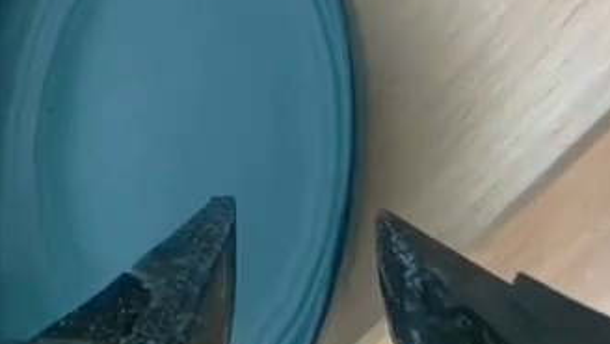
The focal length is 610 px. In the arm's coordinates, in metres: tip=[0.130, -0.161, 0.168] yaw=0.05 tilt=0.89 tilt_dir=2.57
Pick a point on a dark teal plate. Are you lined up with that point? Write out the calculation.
Dark teal plate: pixel (159, 92)
Going straight down, the gripper lands at: (594, 198)
Gap right in the image ≈ -0.086 m
Gap up in the image ≈ 0.035 m
Image right, in the arm's axes = (cos(yaw), sin(yaw)) = (cos(0.05), sin(0.05)) = (0.999, 0.050)
Image up, in the arm's axes = (-sin(yaw), cos(yaw)) = (-0.050, 0.999)
Move = gap right · image right + gap up · image up = -0.086 · (0.999, 0.050) + 0.035 · (-0.050, 0.999) = (-0.088, 0.031) m
New position = tip + move = (0.130, -0.161) + (-0.088, 0.031) = (0.042, -0.130) m
Length of the move = √((-0.088)² + 0.031²) = 0.093 m
Lined up (within 0.02 m)? 0.093 ≥ 0.02, so no
